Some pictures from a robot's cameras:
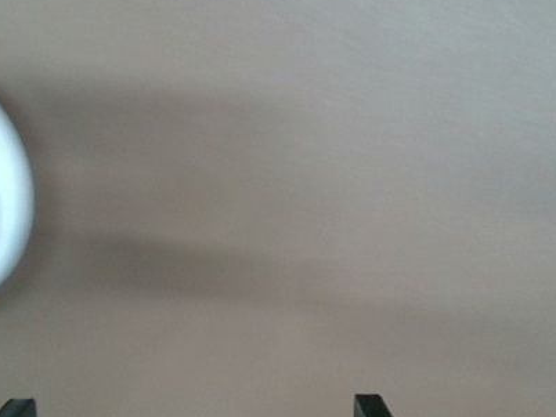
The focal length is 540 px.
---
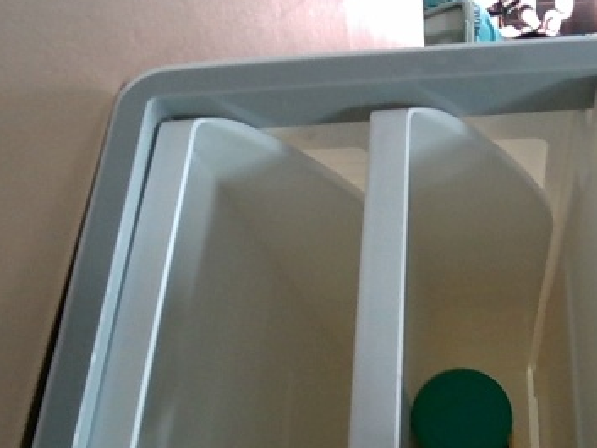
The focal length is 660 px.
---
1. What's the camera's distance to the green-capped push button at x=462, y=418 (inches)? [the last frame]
9.5 inches
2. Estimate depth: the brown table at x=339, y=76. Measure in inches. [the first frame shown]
10.6 inches
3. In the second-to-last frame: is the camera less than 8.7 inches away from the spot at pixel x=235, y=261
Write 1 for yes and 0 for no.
0
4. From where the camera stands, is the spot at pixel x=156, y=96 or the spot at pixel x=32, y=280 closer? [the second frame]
the spot at pixel x=32, y=280
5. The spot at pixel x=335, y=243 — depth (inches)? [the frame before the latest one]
11.5 inches
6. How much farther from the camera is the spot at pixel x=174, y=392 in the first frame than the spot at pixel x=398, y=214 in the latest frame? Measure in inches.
5.2 inches
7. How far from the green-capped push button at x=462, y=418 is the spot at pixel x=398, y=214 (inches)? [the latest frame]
4.0 inches
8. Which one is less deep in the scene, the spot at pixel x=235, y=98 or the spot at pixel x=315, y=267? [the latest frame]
the spot at pixel x=235, y=98
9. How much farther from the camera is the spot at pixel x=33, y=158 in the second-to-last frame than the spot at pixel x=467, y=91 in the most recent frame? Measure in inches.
3.1 inches
